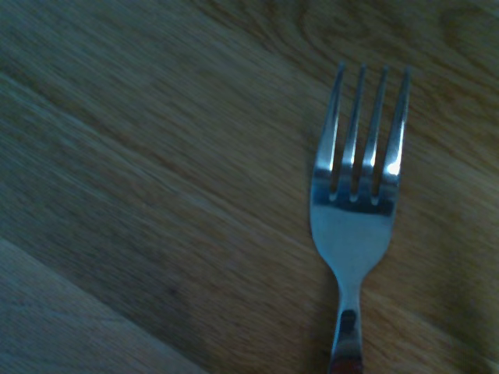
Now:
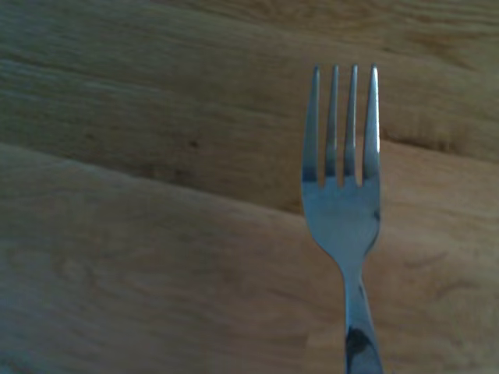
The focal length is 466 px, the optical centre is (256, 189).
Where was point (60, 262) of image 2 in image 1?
out of view
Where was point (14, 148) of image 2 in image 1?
[44, 282]
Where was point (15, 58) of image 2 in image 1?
[80, 127]
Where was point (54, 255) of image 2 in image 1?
out of view
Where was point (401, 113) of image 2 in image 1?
out of view
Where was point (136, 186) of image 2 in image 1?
out of view
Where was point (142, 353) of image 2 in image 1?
out of view
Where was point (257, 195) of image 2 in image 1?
out of view
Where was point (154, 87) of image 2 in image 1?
[288, 247]
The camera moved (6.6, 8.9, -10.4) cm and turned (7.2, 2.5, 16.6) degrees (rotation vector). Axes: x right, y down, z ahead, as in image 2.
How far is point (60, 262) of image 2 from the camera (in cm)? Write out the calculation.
Same point in image 1: out of view, so can't triangulate
Depth by eye ≈ 23.5 cm
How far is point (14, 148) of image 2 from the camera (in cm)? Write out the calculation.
Same point in image 1: (44, 282)
Lens distortion: small
Without the rotation = (44, 282) rotated by (-7.2, -2.5, -16.6) degrees = (56, 411)
Disparity in y = 411 - 148 = 263 px
Pixels from centre = 411 - 189 = 222 px
Depth = (focal length · move down - pixels from centre · move ahead) / disparity = (466 · 8.9 - 222 · (-10.4)) / 263 = (4147.4 - (-2308.8)) / 263 = 6456.2 / 263 = 24.5 cm
